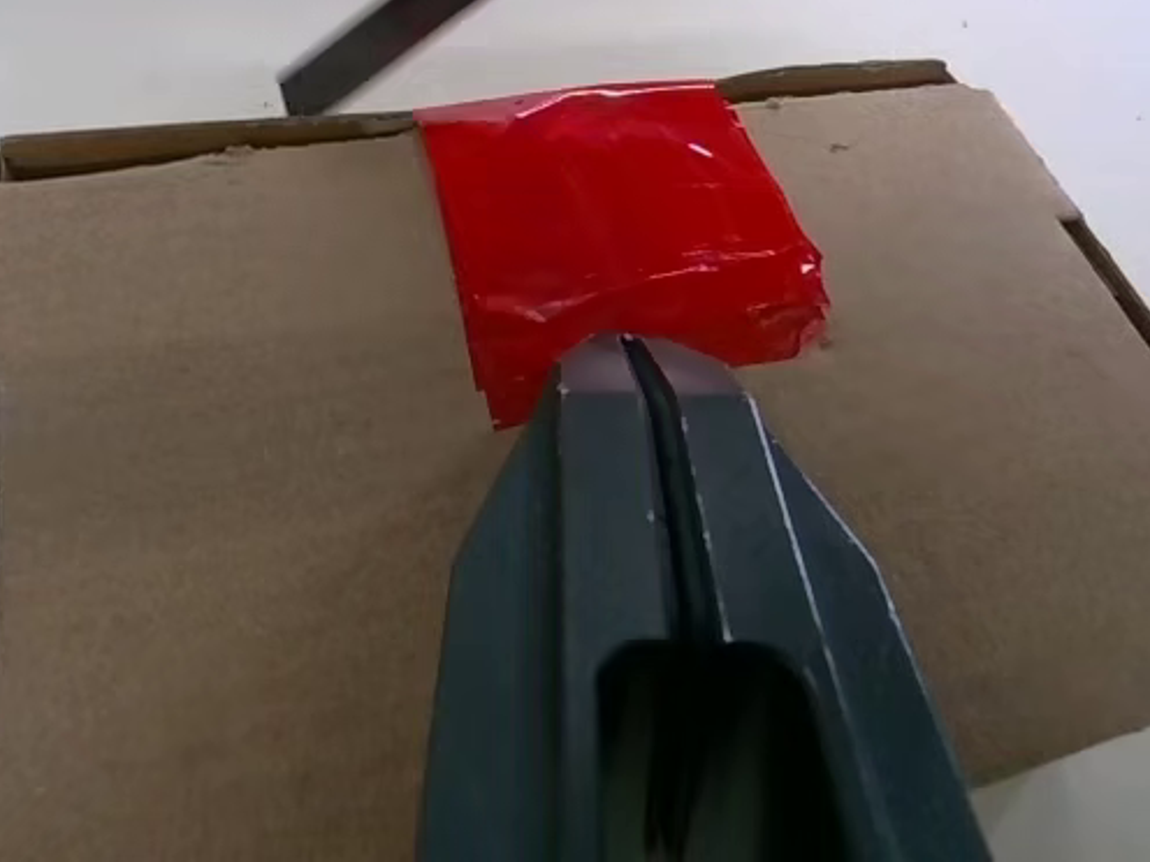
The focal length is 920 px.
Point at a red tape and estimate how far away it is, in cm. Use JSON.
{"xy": [620, 239], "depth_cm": 11.2}
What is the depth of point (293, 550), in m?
0.091
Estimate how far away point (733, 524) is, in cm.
6.4
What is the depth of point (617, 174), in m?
0.118
